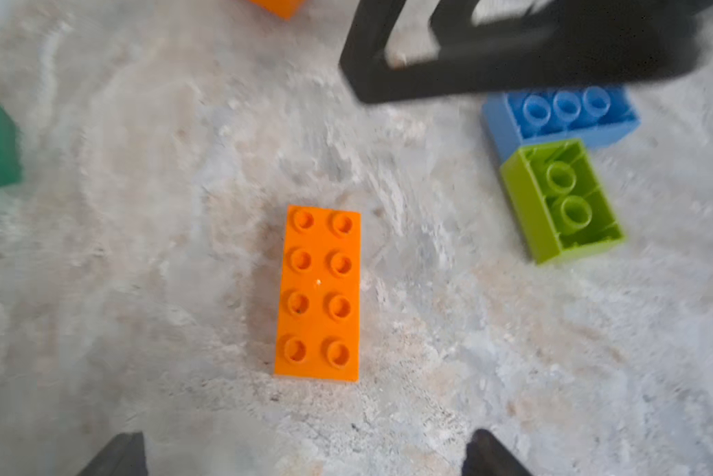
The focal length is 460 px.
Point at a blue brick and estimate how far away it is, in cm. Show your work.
Position in the image: (531, 117)
Opposite edges: (488, 129), (633, 108)
Size in the image = sqrt((633 - 488)^2 + (129 - 108)^2) = 147 px
True size: about 7.1 cm
Distance from the camera = focal length * true size / size in the image = 460 * 7.1 / 147 = 22.2 cm
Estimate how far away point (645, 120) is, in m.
0.248
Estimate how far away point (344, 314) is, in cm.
18.0
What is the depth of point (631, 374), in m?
0.193
